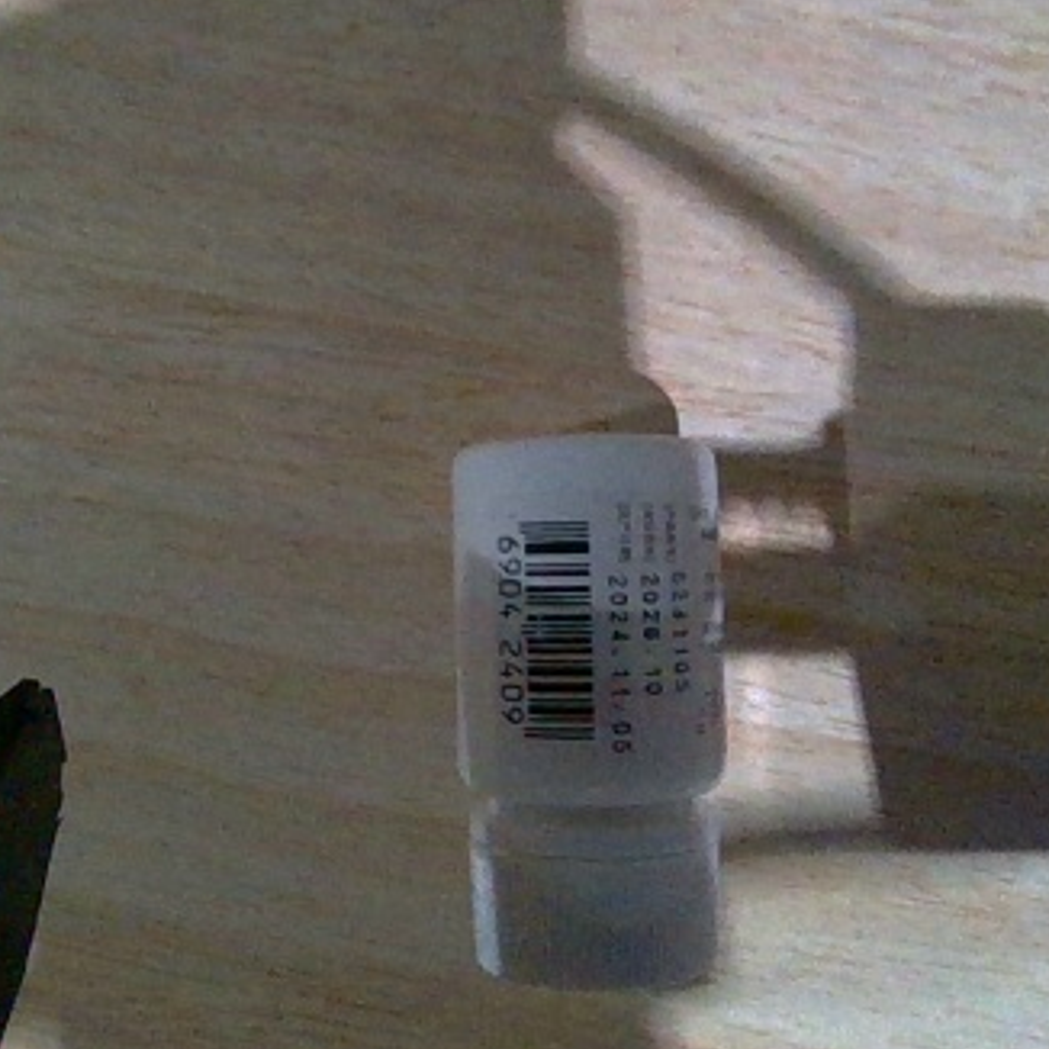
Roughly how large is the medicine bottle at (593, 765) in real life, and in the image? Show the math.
Physical size ≈ 5.6 cm
Endpoints: (583, 432), (600, 989)
Size in the image = √((600 − 583)² + (989 − 432)²) = 557 px
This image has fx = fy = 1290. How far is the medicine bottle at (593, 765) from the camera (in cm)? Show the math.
Depth = focal length × physical size ÷ size in the image = 1290 × 5.6 ÷ 557 = 13.0 cm
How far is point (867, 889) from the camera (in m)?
0.155
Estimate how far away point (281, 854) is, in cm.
15.7
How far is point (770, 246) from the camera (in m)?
0.165
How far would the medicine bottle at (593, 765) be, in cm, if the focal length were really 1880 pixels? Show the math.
Depth = focal length × physical size ÷ size in the image = 1880 × 5.6 ÷ 557 = 18.9 cm
